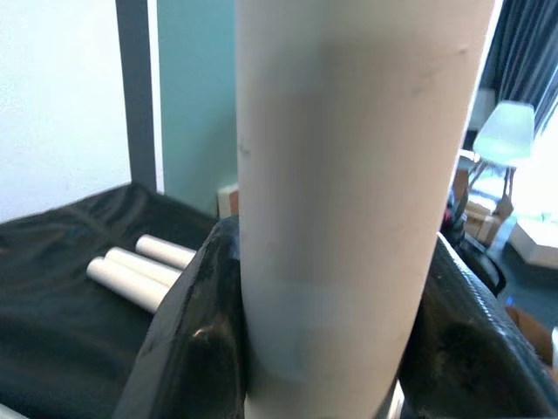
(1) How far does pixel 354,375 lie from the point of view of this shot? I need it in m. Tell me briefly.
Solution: In camera coordinates, pixel 354,375 has a depth of 0.060 metres.
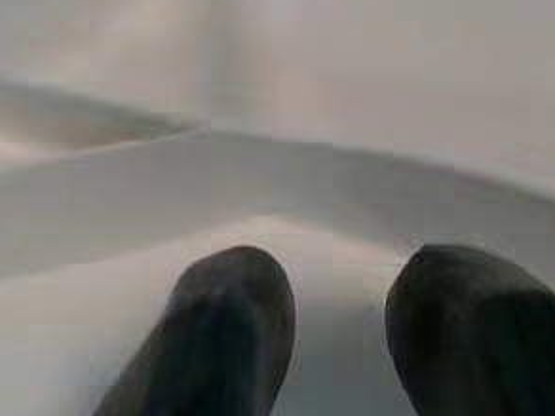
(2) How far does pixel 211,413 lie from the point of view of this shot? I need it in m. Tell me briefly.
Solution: In camera coordinates, pixel 211,413 has a depth of 0.066 metres.
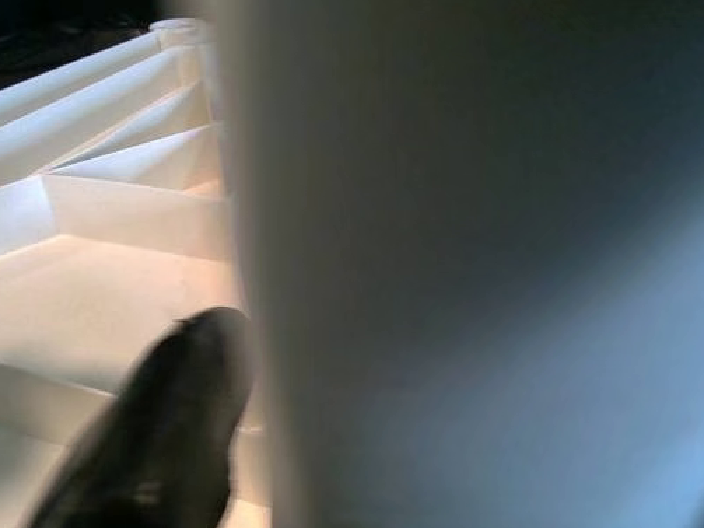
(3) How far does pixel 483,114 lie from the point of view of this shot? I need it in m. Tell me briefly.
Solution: In camera coordinates, pixel 483,114 has a depth of 0.054 metres.
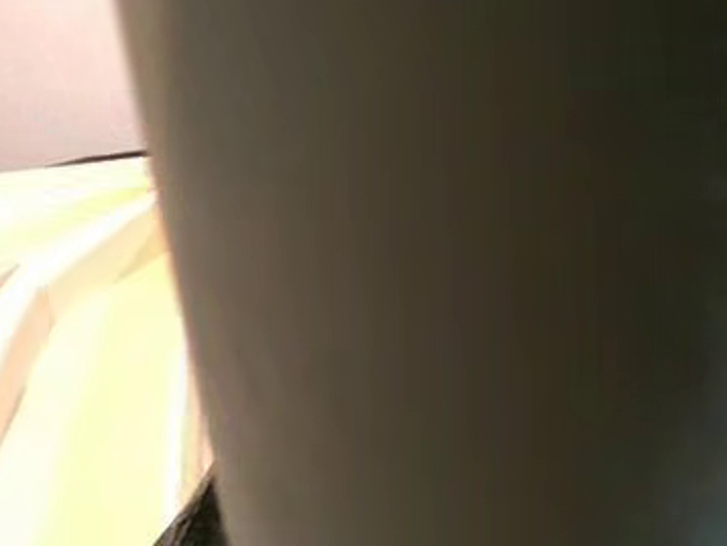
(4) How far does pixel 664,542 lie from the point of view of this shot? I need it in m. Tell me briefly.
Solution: In camera coordinates, pixel 664,542 has a depth of 0.043 metres.
